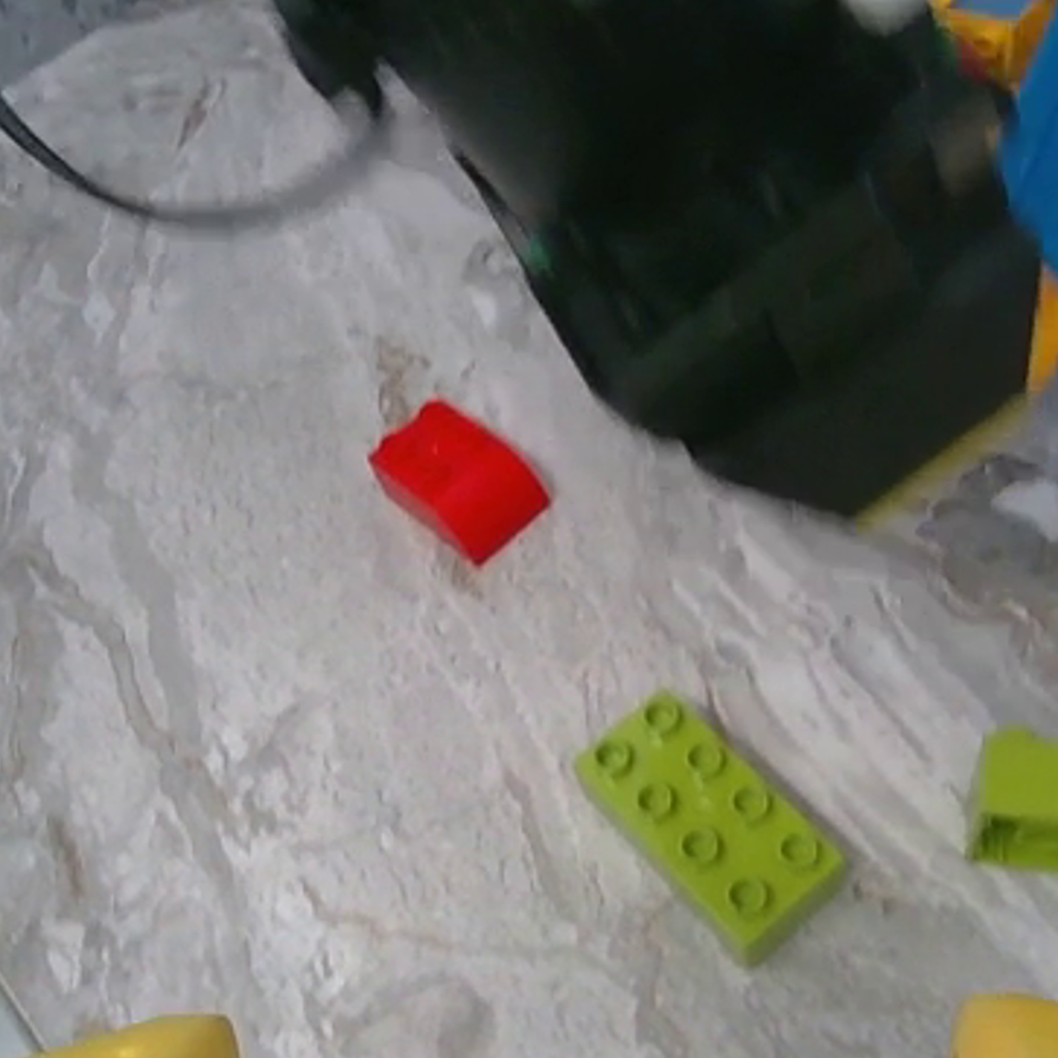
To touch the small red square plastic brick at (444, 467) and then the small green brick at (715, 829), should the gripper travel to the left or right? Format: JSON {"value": "right"}
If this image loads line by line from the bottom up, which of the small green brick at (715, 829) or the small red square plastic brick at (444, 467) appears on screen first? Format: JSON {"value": "the small green brick"}
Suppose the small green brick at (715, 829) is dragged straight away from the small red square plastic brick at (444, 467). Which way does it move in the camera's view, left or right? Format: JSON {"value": "right"}
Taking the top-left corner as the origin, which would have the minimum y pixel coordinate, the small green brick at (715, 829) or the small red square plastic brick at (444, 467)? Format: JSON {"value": "the small red square plastic brick"}
